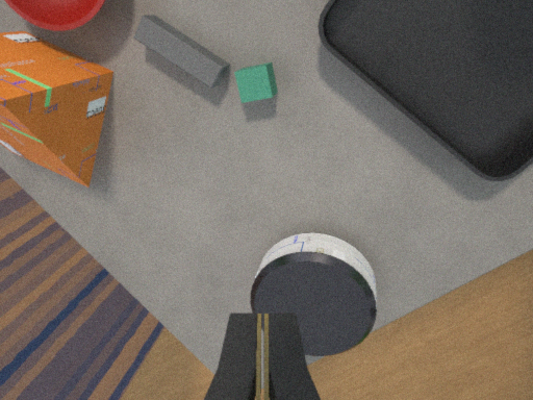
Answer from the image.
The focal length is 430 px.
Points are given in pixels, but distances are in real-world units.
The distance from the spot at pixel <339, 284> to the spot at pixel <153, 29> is 19.1cm.
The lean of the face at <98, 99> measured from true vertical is 0°.
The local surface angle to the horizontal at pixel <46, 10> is 59°.
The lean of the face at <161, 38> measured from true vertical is 89°.
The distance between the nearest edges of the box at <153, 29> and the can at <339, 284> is 11.2cm.
